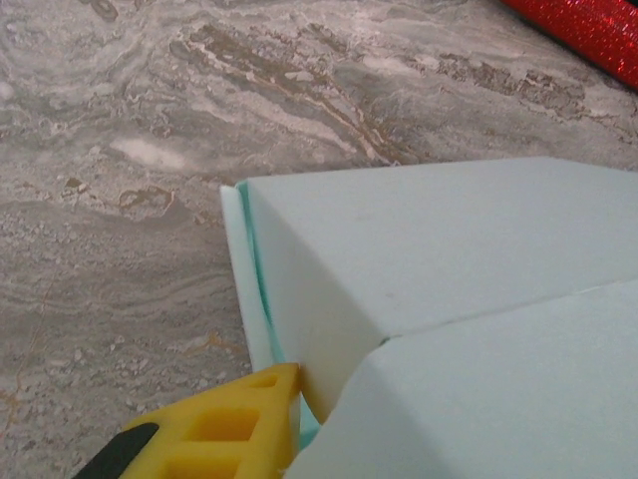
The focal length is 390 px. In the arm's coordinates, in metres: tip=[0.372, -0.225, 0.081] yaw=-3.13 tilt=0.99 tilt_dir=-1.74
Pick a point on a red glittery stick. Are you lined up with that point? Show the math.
Red glittery stick: at (599, 29)
Spot straight below the gripper: (329, 387)
Gap right in the picture ≈ 0.213 m
Gap up in the picture ≈ 0.260 m
Picture right, in the arm's axes = (cos(yaw), sin(yaw)) = (cos(-3.13), sin(-3.13)) = (-1.000, -0.012)
Picture up, in the arm's axes = (-sin(yaw), cos(yaw)) = (0.012, -1.000)
Move = gap right · picture right + gap up · picture up = 0.213 · (-1.000, -0.012) + 0.260 · (0.012, -1.000) = (-0.210, -0.263) m
Goal = tip + move = (0.372, -0.225) + (-0.210, -0.263) = (0.162, -0.488) m
Length of the move = √((-0.210)² + (-0.263)²) = 0.337 m
Lined up (within 0.02 m)? 0.337 ≥ 0.02, so no
